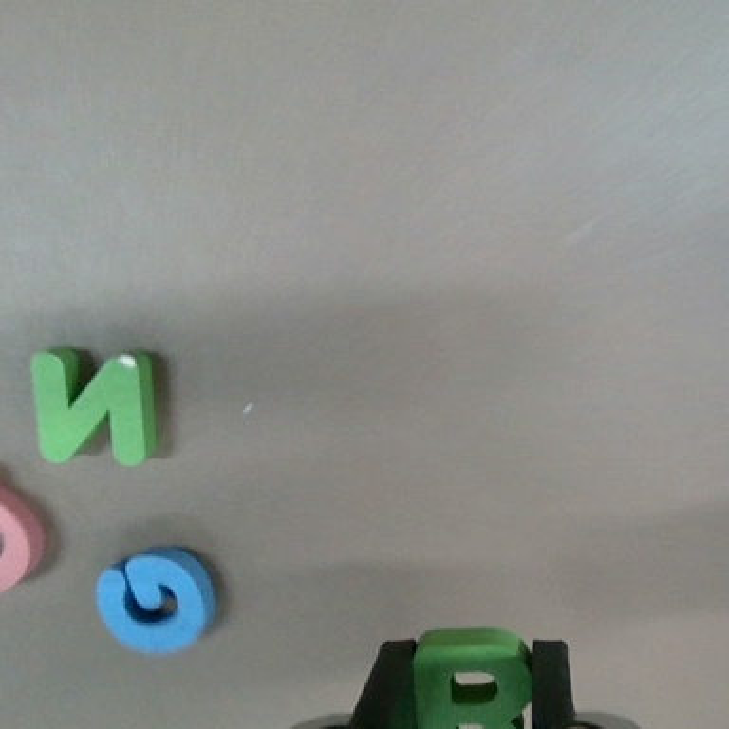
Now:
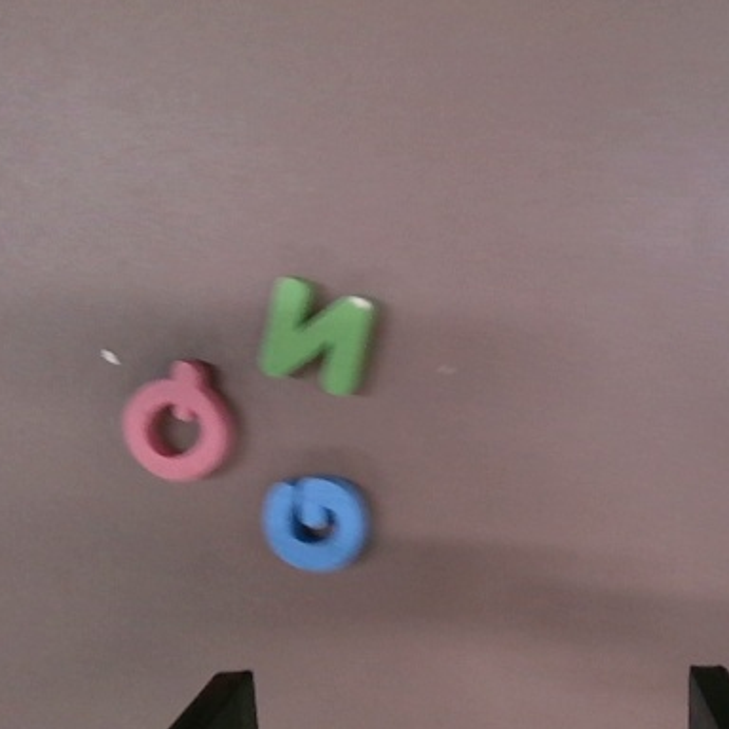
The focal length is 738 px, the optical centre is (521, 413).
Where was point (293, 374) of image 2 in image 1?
[84, 453]
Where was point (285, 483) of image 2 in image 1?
[111, 568]
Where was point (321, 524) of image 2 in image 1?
[162, 603]
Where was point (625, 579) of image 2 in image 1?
[501, 580]
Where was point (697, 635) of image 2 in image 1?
[591, 618]
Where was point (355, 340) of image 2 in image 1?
[138, 402]
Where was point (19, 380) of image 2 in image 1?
out of view
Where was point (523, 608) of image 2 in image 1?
[402, 634]
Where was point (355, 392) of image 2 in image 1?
[156, 455]
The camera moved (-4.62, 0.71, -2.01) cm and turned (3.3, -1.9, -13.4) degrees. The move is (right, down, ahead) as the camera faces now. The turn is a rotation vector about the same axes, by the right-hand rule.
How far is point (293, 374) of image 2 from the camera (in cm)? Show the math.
Match in image 1: (84, 453)
Lens distortion: small
Corrected for the turn = (84, 453) rotated by (-3.3, 1.9, 13.4) degrees = (114, 396)
Shift in x = 114 - 293 = -179 px
Pixels from centre = 114 - 521 = -407 px
Depth = (focal length * move right - pixels from centre * move ahead) / shift = (738 * (-4.62) - (-407) * (-2.01)) / (-179) = (-3409.56 - 818.07) / (-179) = -4227.63 / (-179) = 23.6 cm
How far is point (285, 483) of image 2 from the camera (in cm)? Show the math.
Match in image 1: (111, 568)
Lens distortion: small
Corrected for the turn = (111, 568) rotated by (-3.3, 1.9, 13.4) degrees = (109, 513)
Shift in x = 109 - 285 = -176 px
Pixels from centre = 109 - 521 = -412 px
Depth = (focal length * move right - pixels from centre * move ahead) / shift = (738 * (-4.62) - (-412) * (-2.01)) / (-176) = (-3409.56 - 828.12) / (-176) = -4237.68 / (-176) = 24.1 cm
